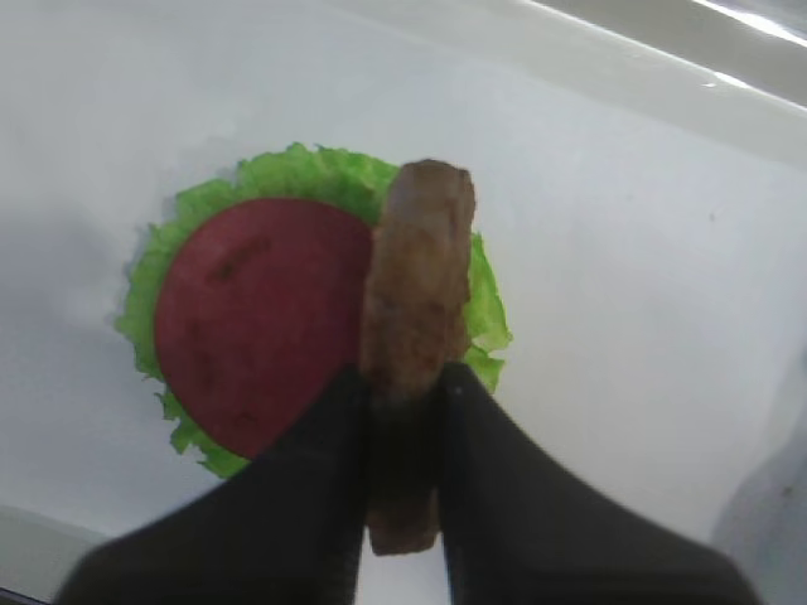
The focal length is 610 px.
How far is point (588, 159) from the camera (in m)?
0.215
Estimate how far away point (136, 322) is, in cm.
19.9
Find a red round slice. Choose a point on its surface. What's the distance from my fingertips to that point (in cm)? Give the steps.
Where the fingertips would meet: pixel (406, 453), depth ≈ 11.9 cm
Red round slice: pixel (256, 322), depth ≈ 18.4 cm
Forward = object depth - fingertip depth = 18.4 - 11.9 = 6.5 cm
Right of the fingertips ≈ -4.5 cm
Down from the fingertips ≈ -2.1 cm
Straight-line distance = sqrt(forward^2 + right^2 + down^2) = sqrt(6.5^2 + (-4.5)^2 + (-2.1)^2) = 8.2 cm
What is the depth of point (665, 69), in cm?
21.3
